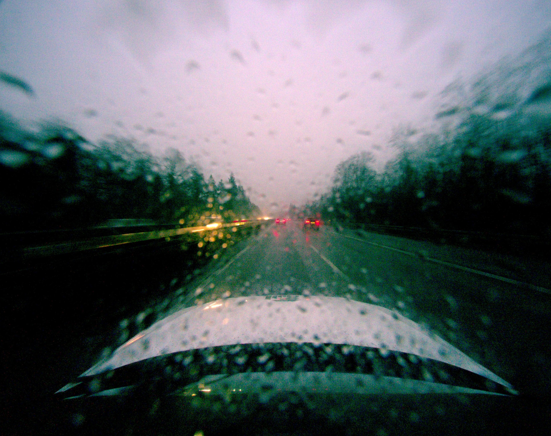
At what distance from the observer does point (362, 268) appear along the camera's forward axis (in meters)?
6.16

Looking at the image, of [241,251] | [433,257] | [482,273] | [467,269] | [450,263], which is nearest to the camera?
[482,273]

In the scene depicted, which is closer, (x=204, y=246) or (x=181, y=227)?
(x=181, y=227)

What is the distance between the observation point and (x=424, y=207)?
28817 millimetres

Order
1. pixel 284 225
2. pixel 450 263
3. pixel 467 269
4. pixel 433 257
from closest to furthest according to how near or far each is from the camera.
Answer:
pixel 467 269
pixel 450 263
pixel 433 257
pixel 284 225

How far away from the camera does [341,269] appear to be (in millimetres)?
6032

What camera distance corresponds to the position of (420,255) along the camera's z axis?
8103 millimetres

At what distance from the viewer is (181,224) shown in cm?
796

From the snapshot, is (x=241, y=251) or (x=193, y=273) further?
(x=241, y=251)

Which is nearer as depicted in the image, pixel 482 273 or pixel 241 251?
pixel 482 273

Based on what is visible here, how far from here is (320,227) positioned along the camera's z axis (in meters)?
24.5

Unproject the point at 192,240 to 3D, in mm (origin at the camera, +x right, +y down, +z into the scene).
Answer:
(-3629, 948, 8568)

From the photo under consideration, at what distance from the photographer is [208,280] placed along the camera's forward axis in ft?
17.1

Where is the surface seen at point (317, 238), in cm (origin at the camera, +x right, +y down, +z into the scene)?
(448, 254, 2445)

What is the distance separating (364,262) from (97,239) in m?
7.10

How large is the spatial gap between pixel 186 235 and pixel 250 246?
135 inches

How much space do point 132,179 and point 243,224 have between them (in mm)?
35213

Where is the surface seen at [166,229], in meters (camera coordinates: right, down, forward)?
(-3.78, 0.43, 6.92)

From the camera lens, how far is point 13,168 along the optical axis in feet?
80.2

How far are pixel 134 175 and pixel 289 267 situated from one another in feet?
161

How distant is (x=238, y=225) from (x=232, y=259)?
480 inches

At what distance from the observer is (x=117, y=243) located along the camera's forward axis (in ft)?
18.3

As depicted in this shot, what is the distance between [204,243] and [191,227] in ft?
6.05
